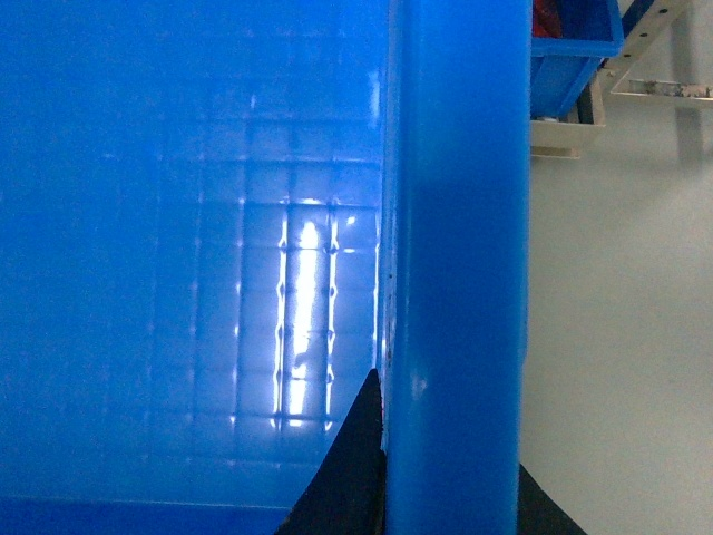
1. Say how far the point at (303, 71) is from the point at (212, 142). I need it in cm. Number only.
6.0
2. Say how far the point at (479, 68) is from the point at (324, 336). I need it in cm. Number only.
17.6
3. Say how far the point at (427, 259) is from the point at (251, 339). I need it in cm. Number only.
16.9
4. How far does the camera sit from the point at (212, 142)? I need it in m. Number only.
0.222
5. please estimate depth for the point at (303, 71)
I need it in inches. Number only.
9.1
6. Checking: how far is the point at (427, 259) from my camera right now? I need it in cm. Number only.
6.2
